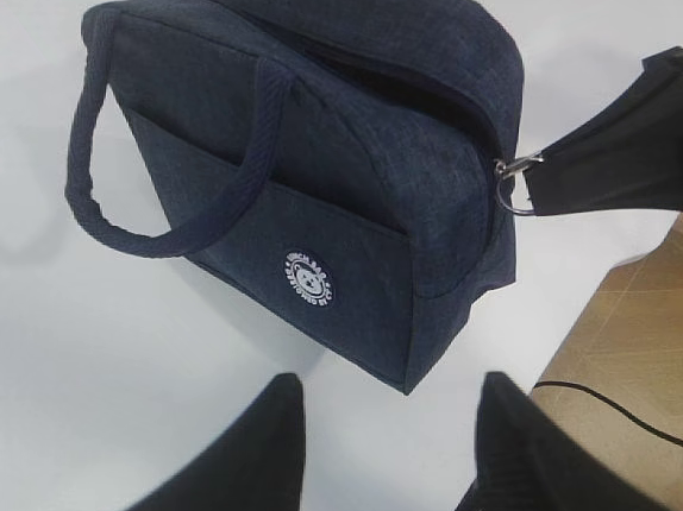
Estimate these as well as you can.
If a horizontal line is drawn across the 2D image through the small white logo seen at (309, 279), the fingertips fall below it.
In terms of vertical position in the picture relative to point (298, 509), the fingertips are further up.
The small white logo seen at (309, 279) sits 6.7 inches from the gripper's fingertips.
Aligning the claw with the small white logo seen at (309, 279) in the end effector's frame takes 1.5 inches to the left and 1.4 inches down.
